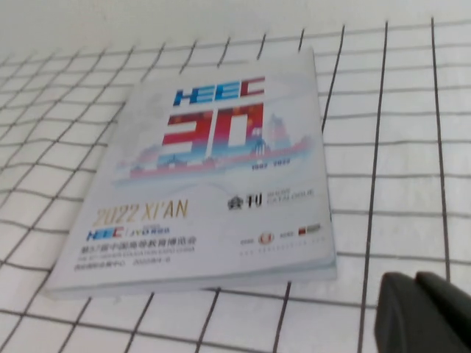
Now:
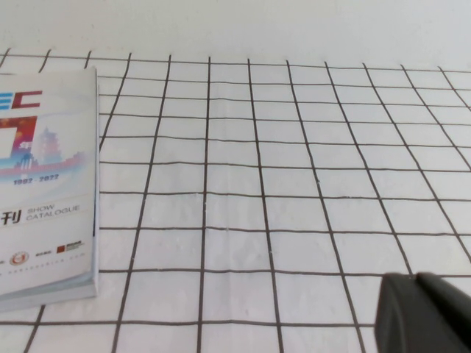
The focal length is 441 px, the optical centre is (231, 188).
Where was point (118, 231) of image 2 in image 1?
[350, 215]
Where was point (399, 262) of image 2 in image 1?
out of view
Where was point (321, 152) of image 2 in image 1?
out of view
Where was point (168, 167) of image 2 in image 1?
[395, 147]
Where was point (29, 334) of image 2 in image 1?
[280, 308]
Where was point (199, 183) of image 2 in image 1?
[433, 164]
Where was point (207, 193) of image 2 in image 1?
[445, 175]
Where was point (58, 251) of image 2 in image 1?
[300, 234]
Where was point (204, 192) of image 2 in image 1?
[442, 174]
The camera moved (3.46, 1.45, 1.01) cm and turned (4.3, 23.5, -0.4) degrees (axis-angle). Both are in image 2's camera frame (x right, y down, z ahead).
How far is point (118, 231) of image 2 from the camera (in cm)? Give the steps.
Same point in image 1: (350, 215)
Lens distortion: small
Corrected for the turn = (350, 215) rotated by (-4.3, -23.5, 0.4) degrees = (166, 248)
Disparity in x = 166 − 118 = 48 px
Pixels from centre = 166 − 231 = -65 px
Depth = (focal length × move right − pixels from centre × move ahead) ÷ disparity = (441 × 3.46 − (-65) × 1.01) ÷ 48 = (1525.86 − (-65.65)) ÷ 48 = 1591.51 ÷ 48 = 33.2 cm
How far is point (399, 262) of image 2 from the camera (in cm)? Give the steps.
Same point in image 1: out of view, so can't triangulate
Depth ≈ 32.8 cm
